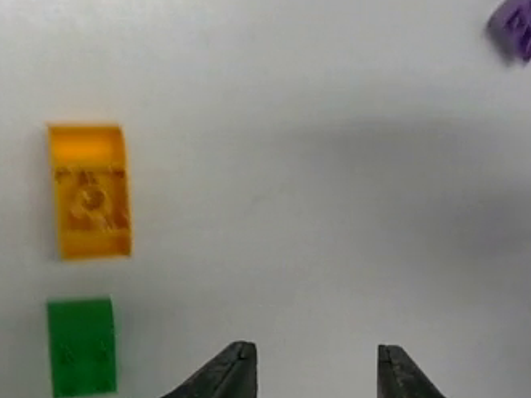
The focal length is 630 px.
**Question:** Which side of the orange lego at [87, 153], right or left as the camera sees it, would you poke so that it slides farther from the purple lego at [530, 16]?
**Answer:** right

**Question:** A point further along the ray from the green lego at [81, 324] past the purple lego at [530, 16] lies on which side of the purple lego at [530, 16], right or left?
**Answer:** right

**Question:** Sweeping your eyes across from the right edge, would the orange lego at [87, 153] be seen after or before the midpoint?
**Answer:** after

